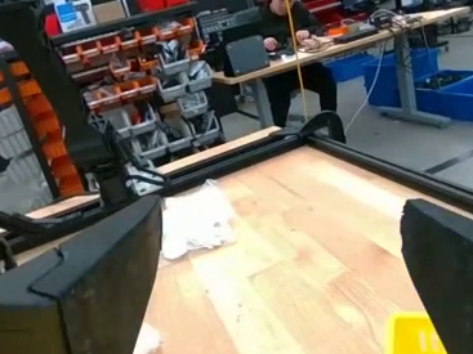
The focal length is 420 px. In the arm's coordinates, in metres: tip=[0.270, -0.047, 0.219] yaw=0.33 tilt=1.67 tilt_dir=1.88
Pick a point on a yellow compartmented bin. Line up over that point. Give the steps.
Yellow compartmented bin: at (414, 353)
Going straight down, the gripper lands: below the picture
Gap right in the picture: about 0.061 m
Gap up in the picture: about 0.138 m
Picture right, in the arm's axes = (cos(yaw), sin(yaw)) = (cos(0.33), sin(0.33)) = (0.946, 0.324)
Picture up, in the arm's axes = (-sin(yaw), cos(yaw)) = (-0.324, 0.946)
Move = gap right * picture right + gap up * picture up = 0.061 * (0.946, 0.324) + 0.138 * (-0.324, 0.946) = (0.013, 0.150) m
Target = tip + move = (0.270, -0.047) + (0.013, 0.150) = (0.283, 0.103) m
Distance to move = sqrt(0.013^2 + 0.150^2) = 0.151 m
Lined up already (within 0.02 m)? 0.151 >= 0.02, so no
